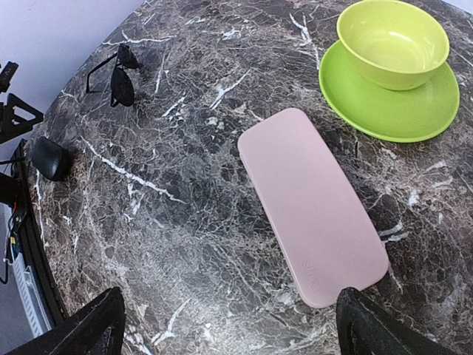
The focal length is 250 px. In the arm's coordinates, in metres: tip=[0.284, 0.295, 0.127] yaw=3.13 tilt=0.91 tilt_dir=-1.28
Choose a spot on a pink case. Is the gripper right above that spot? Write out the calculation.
Pink case: pixel (334, 251)
Where the gripper would land: (280, 292)
Error right in the image: about 0.045 m
Error up in the image: about 0.028 m
Image right, in the arm's axes = (cos(yaw), sin(yaw)) = (cos(3.13), sin(3.13)) = (-1.000, 0.012)
Image up, in the arm's axes = (-sin(yaw), cos(yaw)) = (-0.012, -1.000)
Move = error right * image right + error up * image up = 0.045 * (-1.000, 0.012) + 0.028 * (-0.012, -1.000) = (-0.045, -0.027) m
New position = tip + move = (0.284, 0.295) + (-0.045, -0.027) = (0.239, 0.268) m
Length of the move = sqrt((-0.045)^2 + (-0.027)^2) = 0.052 m
Lined up (within 0.02 m)? 0.052 >= 0.02, so no
